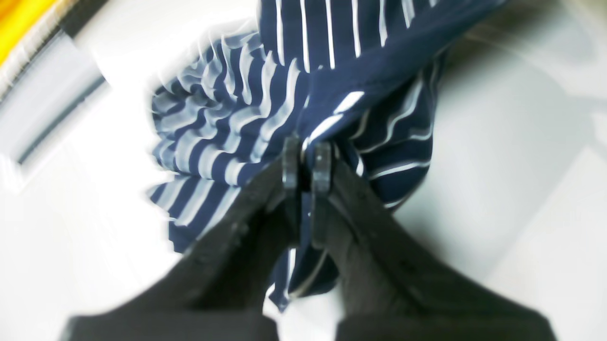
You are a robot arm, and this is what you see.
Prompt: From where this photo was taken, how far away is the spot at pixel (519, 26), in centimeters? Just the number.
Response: 22.6

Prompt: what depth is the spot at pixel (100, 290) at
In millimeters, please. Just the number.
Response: 277

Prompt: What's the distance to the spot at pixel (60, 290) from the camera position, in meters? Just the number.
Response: 0.295

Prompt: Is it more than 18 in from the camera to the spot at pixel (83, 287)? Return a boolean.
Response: false

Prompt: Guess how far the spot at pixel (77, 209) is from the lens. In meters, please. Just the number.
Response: 0.330

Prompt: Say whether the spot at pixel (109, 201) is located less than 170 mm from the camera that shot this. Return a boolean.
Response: false

